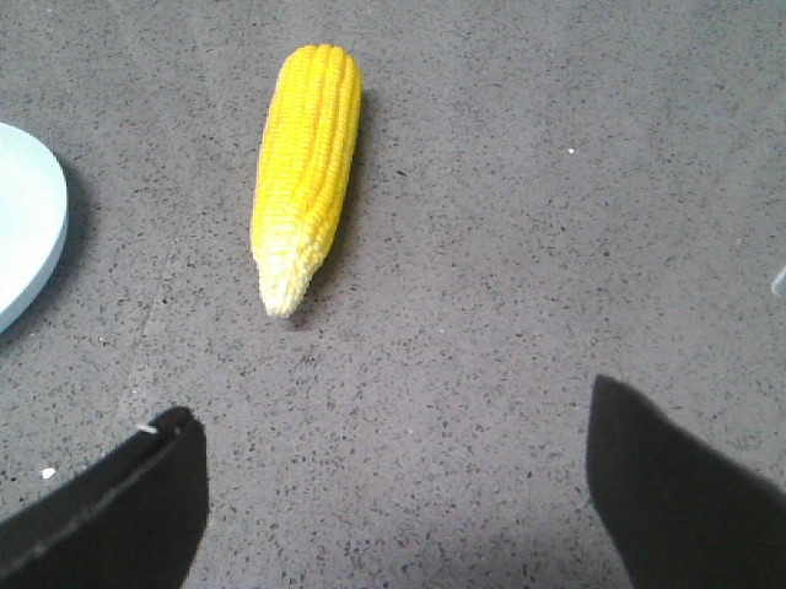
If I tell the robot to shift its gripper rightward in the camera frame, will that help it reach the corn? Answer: no
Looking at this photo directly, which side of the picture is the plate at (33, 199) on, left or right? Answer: left
